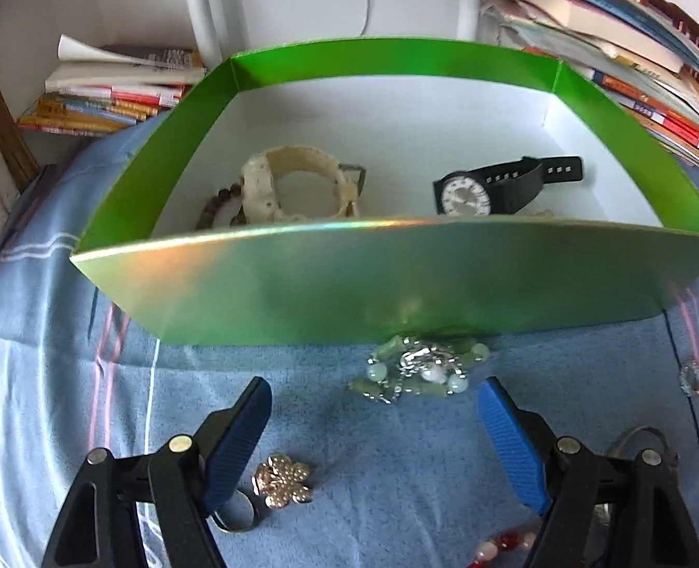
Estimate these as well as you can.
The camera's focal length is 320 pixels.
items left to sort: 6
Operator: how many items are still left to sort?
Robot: 6 items
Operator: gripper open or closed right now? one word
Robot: open
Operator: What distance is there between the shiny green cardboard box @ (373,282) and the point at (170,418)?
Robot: 4.5 inches
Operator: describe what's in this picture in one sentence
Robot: A two-fingered gripper is over a blue cloth with scattered jewelry, facing a shiny green box that holds a watch and bracelets, with stacks of books and papers behind.
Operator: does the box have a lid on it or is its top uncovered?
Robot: uncovered, no lid on
